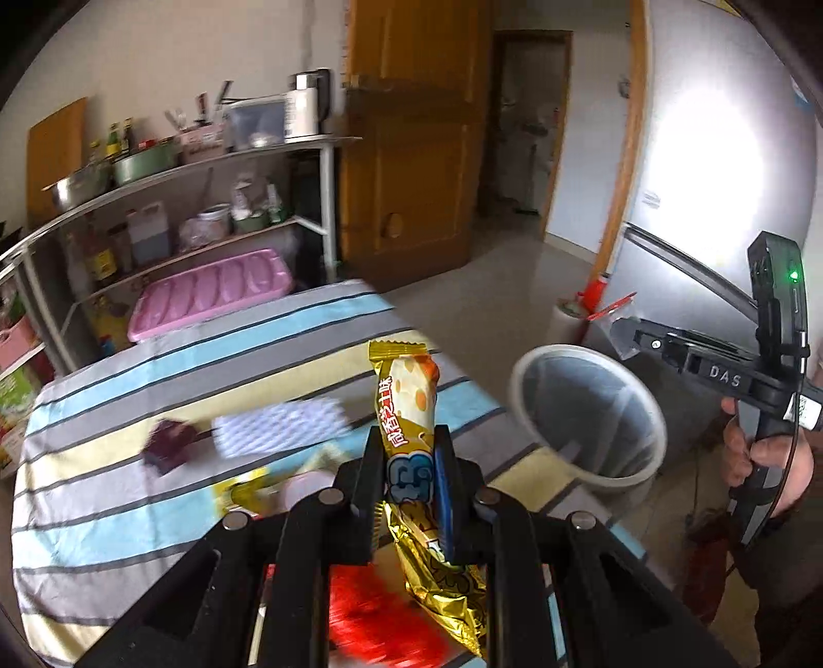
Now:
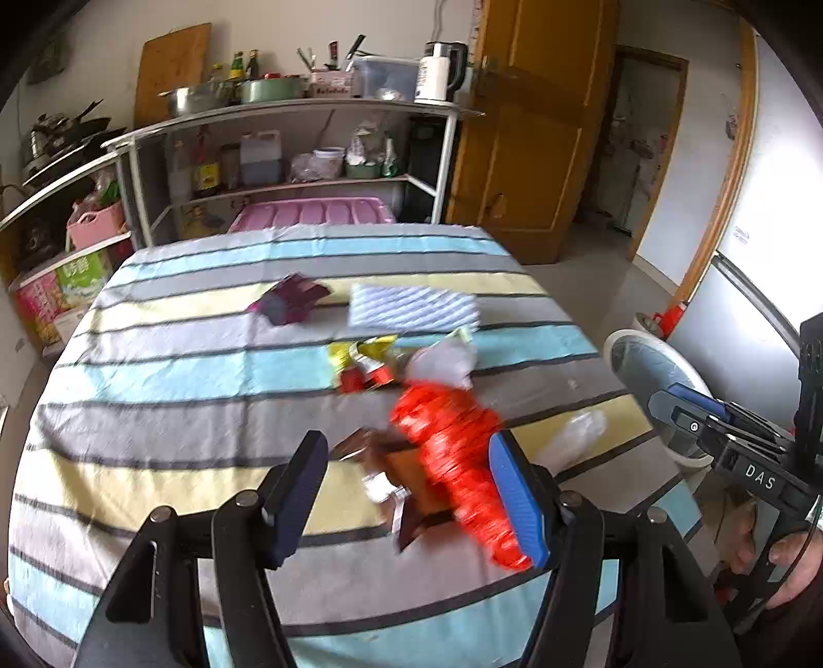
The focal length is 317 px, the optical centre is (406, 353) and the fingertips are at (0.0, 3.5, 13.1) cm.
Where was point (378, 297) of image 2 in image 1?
[243, 427]
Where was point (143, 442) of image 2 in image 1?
[101, 602]
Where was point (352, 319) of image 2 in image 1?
[227, 453]
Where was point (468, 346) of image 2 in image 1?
[334, 464]
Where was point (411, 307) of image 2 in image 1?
[275, 430]
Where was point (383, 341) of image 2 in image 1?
[256, 478]
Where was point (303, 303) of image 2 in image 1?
[179, 449]
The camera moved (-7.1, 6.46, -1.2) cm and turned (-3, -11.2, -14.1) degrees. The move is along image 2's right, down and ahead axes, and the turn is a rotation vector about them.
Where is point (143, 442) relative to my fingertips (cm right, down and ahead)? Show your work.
In image 1: (101, 602)
Lens distortion: too large to triangulate
Depth ≈ 15.8 cm
Right of the camera ≈ -18.4 cm
Down from the camera ≈ 6.3 cm
From the fingertips = (right, down, depth) − fingertips = (-18.4, 6.3, 15.8) − (0.0, 3.5, 13.1) = (-18.4, 2.8, 2.7) cm
Would the fingertips close on that exact spot? no
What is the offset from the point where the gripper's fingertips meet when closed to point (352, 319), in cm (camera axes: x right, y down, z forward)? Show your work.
In image 1: (227, 453)
Lens distortion: too large to triangulate
Depth ≈ 25.6 cm
Right of the camera = (x − centre x) × depth ÷ focal length = (352 − 406) × 25.6 ÷ 317 = -4.4 cm
Down from the camera = (y − centre y) × depth ÷ focal length = (319 − 353) × 25.6 ÷ 317 = -2.7 cm
From the fingertips = (right, down, depth) − fingertips = (-4.4, -2.7, 25.6) − (0.0, 3.5, 13.1) = (-4.4, -6.2, 12.5) cm
Would the fingertips close on that exact spot? no
